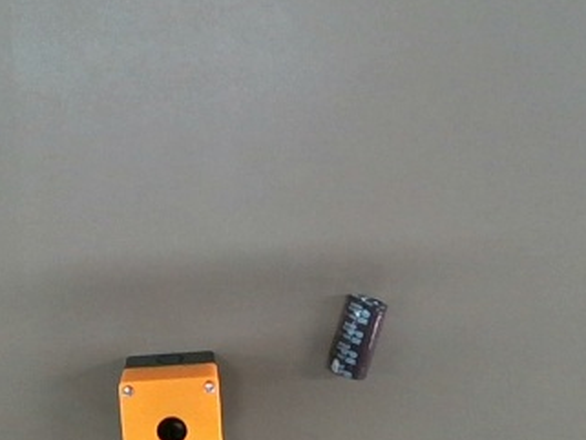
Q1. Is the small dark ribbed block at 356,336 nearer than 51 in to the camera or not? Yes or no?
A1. yes

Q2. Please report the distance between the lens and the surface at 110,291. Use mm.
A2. 543 mm

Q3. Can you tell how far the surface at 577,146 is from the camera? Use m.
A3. 0.583 m

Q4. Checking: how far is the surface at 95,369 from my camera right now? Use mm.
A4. 549 mm

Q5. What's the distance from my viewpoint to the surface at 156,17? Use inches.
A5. 20.6 in

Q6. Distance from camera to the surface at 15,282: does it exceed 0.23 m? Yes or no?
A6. yes

